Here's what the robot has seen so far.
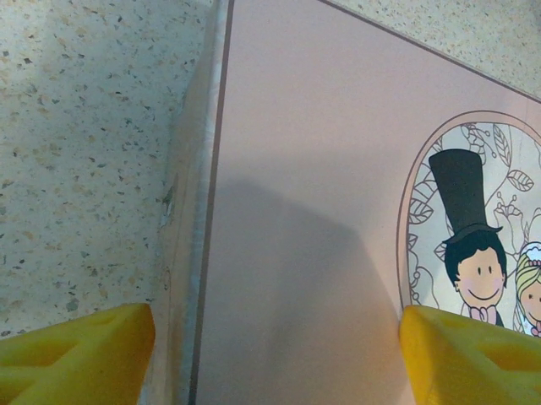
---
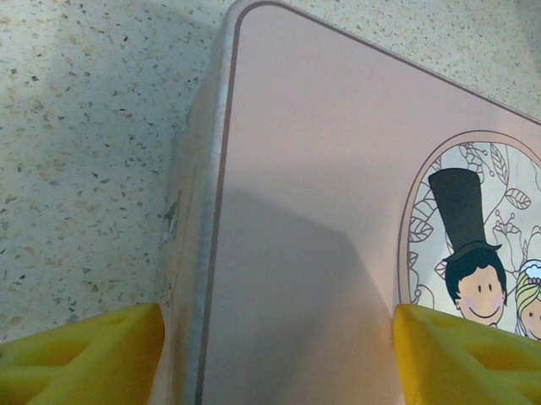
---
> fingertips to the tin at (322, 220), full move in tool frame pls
My fingers reach the tin at (322, 220) once I move 1.3 cm to the right, 2.7 cm up and 1.1 cm forward.
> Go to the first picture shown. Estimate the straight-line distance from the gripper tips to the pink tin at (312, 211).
Distance from the fingertips to the pink tin at (312, 211): 3.3 cm.
